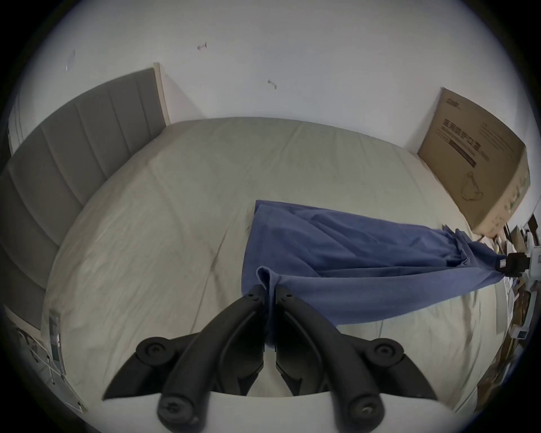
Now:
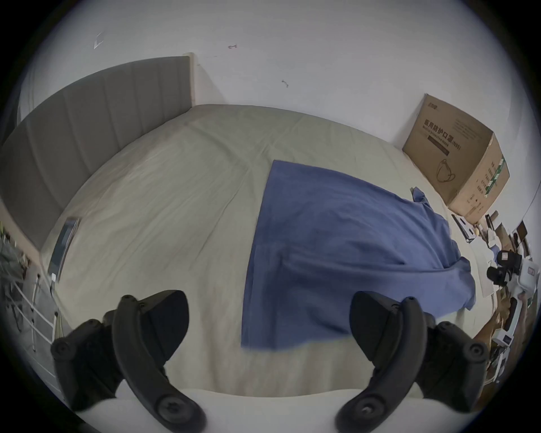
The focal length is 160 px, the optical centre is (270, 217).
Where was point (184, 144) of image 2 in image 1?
[135, 207]
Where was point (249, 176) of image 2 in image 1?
[208, 288]
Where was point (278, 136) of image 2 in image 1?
[261, 175]
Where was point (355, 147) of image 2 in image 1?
[371, 171]
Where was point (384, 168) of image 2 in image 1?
[409, 203]
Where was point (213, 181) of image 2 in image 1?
[160, 298]
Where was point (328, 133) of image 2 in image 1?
[334, 152]
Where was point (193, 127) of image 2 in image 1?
[153, 168]
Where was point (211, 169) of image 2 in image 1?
[158, 270]
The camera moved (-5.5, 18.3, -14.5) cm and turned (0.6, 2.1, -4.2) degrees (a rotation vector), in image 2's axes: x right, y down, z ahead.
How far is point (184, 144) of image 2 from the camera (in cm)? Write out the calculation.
Match in image 1: (135, 207)
Lens distortion: too large to triangulate
Estimated depth ≈ 41.8 cm
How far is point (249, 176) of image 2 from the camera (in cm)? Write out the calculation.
Match in image 1: (208, 288)
Lens distortion: too large to triangulate
Estimated depth ≈ 33.9 cm
